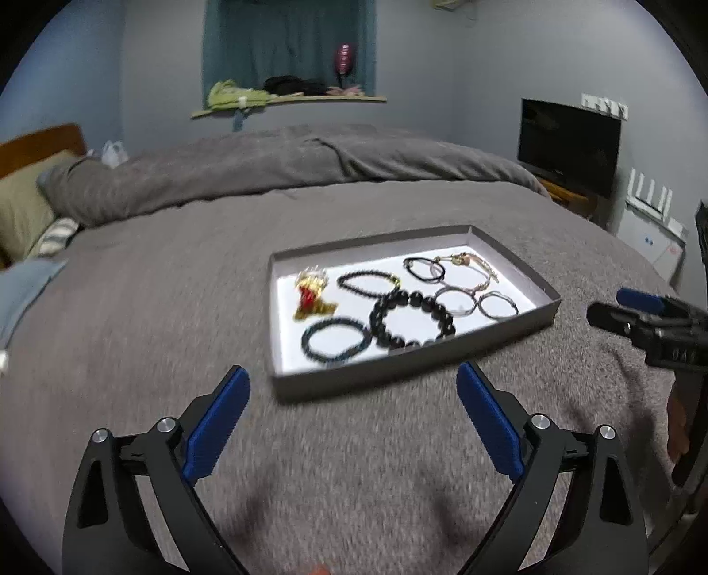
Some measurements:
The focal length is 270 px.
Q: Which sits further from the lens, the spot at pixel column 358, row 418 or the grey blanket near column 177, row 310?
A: The grey blanket near column 177, row 310
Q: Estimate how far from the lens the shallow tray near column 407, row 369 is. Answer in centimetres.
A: 20.6 centimetres
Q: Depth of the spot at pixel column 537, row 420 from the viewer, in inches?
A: 2.5 inches
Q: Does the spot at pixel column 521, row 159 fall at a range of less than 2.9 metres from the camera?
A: Yes
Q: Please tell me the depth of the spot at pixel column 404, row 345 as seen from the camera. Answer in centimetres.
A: 23.4 centimetres
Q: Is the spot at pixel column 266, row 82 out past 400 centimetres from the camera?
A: No
